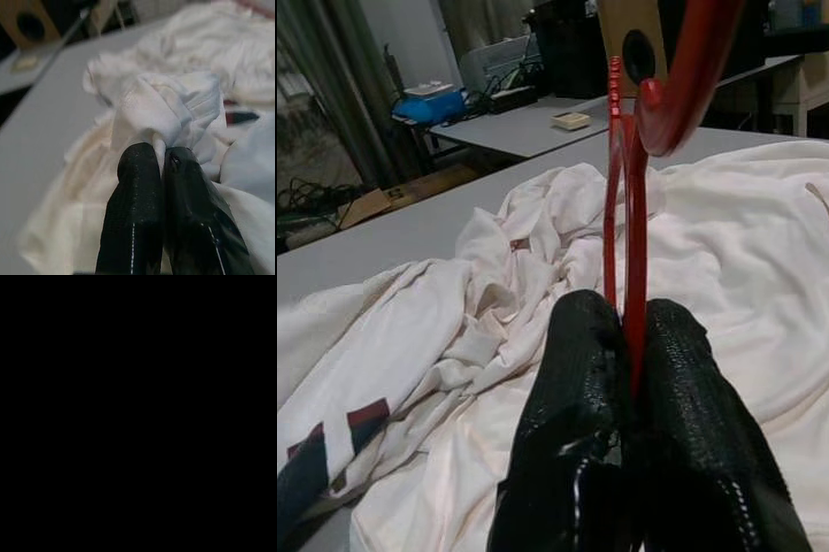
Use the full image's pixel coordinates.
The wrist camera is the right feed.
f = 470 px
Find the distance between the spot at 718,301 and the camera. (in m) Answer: ~0.300 m
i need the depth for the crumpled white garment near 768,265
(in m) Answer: ~0.294 m
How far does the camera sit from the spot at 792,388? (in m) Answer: ~0.225 m
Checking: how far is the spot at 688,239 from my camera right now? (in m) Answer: ~0.358 m
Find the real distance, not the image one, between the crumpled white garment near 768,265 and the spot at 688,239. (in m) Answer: ~0.076 m
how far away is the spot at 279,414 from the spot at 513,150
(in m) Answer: ~0.686 m
